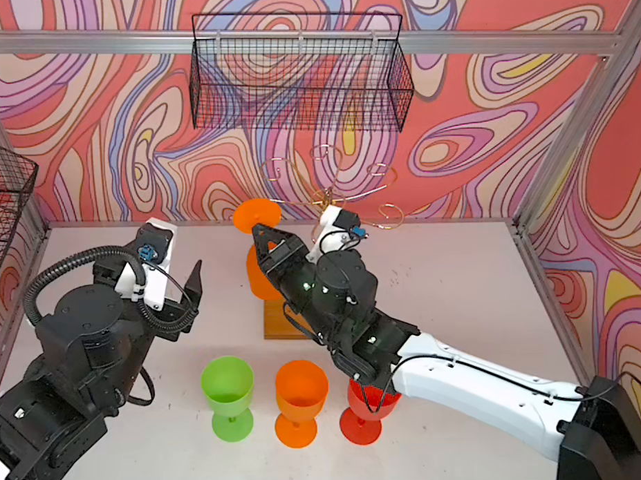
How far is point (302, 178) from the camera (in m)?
1.198
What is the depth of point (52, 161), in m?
1.137
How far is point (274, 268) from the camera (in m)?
0.657
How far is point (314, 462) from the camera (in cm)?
87.1
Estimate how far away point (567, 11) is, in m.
0.920
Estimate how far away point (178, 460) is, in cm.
88.6
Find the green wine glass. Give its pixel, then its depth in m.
(229, 382), 0.838 m
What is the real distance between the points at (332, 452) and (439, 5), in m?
0.821
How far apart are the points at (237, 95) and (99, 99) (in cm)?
28.2
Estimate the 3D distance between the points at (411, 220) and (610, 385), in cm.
84.6
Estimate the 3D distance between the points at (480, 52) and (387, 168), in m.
0.303
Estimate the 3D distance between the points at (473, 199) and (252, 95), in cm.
61.0
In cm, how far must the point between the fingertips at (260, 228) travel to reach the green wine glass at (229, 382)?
26.8
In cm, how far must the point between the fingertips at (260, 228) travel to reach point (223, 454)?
41.0
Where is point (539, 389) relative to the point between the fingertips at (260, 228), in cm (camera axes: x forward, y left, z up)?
-26.0, -26.8, -17.7
